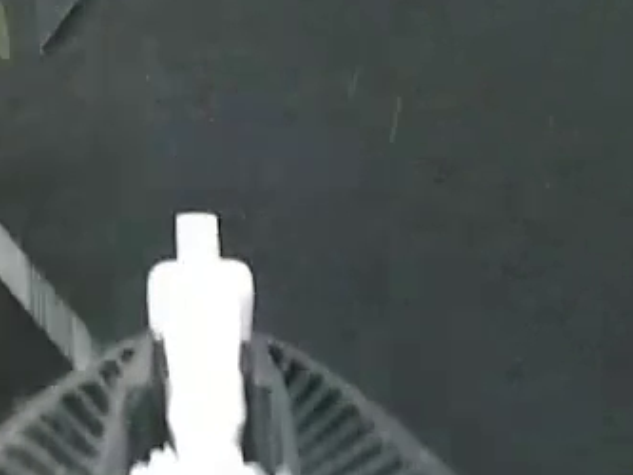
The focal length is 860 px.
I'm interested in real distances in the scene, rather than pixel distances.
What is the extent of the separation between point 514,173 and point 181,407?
16.0cm

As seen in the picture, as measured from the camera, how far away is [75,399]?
10.3 cm

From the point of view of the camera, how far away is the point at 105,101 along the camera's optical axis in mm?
234

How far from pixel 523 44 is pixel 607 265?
0.070 metres

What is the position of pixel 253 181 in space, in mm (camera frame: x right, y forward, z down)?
(-17, 234, -15)

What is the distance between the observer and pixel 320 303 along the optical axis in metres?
0.227

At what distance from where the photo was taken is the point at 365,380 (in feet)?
0.729

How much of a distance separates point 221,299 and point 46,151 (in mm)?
130

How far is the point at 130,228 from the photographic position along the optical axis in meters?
0.224

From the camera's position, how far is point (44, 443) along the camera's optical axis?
0.314ft

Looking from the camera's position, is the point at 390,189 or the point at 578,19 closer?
the point at 390,189

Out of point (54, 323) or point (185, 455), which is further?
point (54, 323)

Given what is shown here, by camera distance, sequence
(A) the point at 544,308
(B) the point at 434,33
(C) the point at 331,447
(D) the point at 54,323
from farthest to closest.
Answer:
(B) the point at 434,33
(A) the point at 544,308
(D) the point at 54,323
(C) the point at 331,447

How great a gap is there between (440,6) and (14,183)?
0.445 feet

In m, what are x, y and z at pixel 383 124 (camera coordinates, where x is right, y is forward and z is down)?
(0.019, 0.246, -0.032)

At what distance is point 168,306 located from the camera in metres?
0.115

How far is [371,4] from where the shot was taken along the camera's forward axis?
0.850ft
